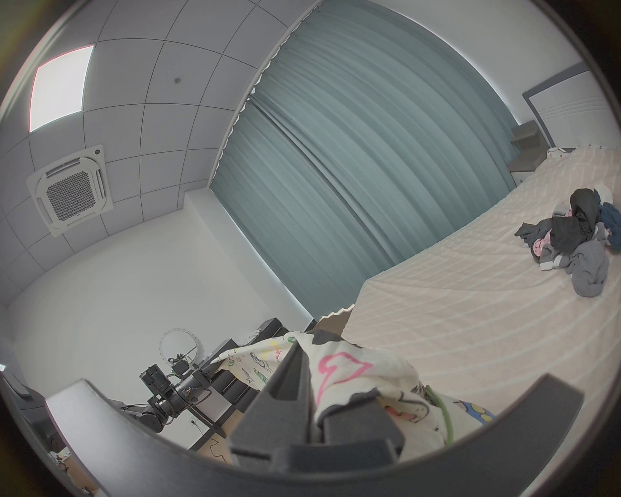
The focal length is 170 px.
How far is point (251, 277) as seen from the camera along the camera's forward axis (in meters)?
2.34

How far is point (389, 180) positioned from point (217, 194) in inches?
104.23

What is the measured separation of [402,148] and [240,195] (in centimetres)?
212.4

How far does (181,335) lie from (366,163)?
2.81 metres

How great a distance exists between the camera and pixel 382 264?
5.264 feet

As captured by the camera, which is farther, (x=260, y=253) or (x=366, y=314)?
(x=260, y=253)

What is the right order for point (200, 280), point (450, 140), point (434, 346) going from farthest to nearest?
point (200, 280)
point (450, 140)
point (434, 346)

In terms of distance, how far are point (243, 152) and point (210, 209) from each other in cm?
107.6

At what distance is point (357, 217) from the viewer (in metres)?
1.57

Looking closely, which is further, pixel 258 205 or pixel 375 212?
pixel 258 205

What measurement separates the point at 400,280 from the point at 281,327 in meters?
1.80

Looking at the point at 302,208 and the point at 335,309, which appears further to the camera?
the point at 335,309

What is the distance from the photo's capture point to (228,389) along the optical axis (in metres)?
1.41

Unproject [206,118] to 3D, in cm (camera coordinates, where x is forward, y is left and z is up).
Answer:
(148.2, 125.0, 156.4)

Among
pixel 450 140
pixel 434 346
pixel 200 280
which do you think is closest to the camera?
pixel 434 346

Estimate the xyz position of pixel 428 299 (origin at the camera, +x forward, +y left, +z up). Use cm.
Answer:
(69.4, -57.4, -24.8)

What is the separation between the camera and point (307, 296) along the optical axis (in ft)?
8.05

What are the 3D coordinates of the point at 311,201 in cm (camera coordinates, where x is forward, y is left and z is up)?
(174.3, -0.6, 50.5)

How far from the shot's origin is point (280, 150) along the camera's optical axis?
1668 millimetres

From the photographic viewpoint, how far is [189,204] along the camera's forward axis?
2300 mm

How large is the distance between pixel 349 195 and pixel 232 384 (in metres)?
2.38

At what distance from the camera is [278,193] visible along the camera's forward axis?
75.72 inches

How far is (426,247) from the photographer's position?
1.32m
